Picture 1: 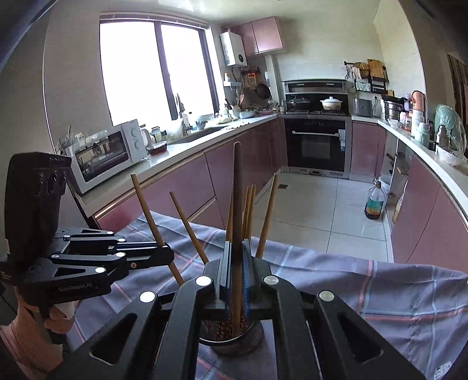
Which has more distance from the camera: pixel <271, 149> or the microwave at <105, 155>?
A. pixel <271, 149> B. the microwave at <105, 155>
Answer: A
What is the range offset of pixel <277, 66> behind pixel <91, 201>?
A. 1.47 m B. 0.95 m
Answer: A
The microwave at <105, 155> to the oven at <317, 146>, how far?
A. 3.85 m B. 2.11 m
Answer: B
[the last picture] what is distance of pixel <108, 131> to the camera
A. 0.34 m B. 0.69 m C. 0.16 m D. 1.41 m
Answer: B
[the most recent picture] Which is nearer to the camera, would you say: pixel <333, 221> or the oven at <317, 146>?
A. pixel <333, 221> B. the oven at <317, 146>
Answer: A
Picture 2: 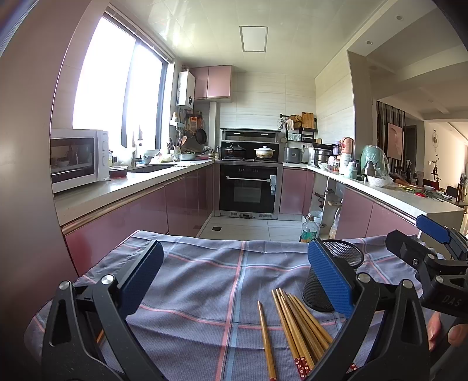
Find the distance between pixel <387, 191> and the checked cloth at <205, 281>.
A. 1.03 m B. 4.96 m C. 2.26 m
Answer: A
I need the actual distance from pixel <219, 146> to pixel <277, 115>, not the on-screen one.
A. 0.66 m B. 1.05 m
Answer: B
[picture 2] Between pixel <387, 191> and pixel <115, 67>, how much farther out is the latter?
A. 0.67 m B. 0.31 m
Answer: B
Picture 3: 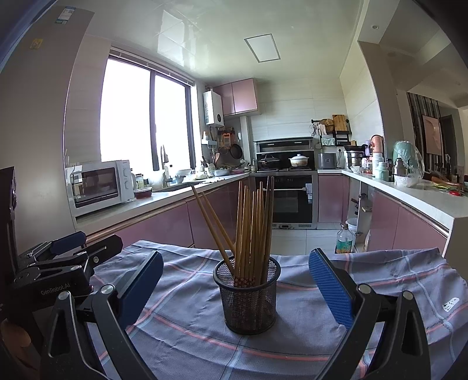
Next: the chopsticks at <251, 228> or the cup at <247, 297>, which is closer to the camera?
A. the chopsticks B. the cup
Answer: B
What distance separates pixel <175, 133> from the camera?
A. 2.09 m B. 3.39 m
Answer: A
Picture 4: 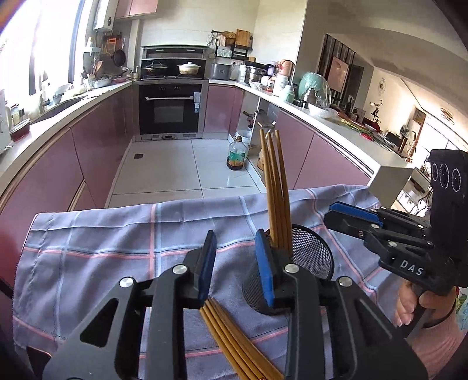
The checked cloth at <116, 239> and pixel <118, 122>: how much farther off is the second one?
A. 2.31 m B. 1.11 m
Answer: B
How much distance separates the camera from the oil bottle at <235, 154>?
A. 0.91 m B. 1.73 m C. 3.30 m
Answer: B
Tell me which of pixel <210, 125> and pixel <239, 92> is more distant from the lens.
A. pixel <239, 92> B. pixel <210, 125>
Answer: B
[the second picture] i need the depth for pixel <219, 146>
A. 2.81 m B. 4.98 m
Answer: A
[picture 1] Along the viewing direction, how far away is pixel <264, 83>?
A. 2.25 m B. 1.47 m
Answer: A
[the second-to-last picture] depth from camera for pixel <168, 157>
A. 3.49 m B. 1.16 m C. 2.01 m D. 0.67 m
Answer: C
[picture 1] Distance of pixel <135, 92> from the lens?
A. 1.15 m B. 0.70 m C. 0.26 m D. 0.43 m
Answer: A
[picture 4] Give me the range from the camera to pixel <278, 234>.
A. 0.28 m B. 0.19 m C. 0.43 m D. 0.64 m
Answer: B
